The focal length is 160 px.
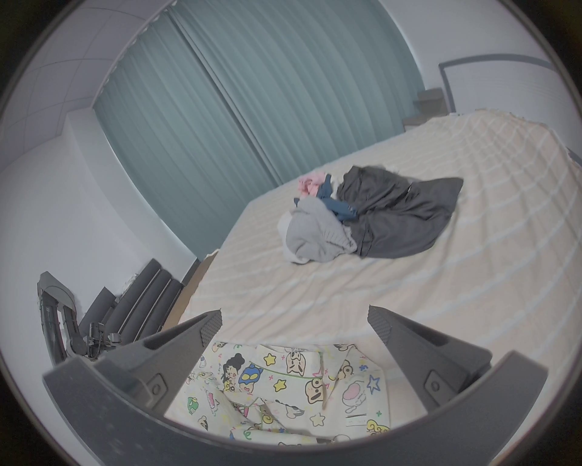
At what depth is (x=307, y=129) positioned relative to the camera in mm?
1210

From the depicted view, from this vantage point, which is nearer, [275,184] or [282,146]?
[282,146]

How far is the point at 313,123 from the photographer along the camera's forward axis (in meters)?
1.177

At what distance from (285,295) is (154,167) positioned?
6.740 feet

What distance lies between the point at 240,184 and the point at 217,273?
1142mm

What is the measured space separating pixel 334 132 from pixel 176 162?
1.619 metres

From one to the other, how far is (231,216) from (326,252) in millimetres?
1626

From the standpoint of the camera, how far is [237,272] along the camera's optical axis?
569 mm

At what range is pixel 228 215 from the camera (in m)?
1.779

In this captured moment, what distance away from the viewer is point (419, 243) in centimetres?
27.0

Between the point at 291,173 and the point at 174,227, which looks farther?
the point at 174,227

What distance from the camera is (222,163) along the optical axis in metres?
1.415

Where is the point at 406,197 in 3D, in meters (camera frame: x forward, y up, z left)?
(0.315, 0.084, -0.273)

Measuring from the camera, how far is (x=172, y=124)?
3.727 ft

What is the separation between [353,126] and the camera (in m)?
1.174

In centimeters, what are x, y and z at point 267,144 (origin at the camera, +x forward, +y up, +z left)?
(129.0, 79.0, 20.6)

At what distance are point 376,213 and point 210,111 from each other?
160.9cm

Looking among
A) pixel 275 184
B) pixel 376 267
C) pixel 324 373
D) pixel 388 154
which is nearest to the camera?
pixel 324 373

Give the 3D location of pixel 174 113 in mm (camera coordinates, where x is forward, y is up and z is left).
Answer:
(1075, 1172, 1142)

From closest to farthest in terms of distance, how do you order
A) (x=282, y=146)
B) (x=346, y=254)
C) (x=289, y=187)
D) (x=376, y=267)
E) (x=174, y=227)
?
(x=376, y=267), (x=346, y=254), (x=289, y=187), (x=282, y=146), (x=174, y=227)

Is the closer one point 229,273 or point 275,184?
point 229,273

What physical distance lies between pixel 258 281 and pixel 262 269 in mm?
47

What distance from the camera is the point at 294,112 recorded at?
1127 millimetres
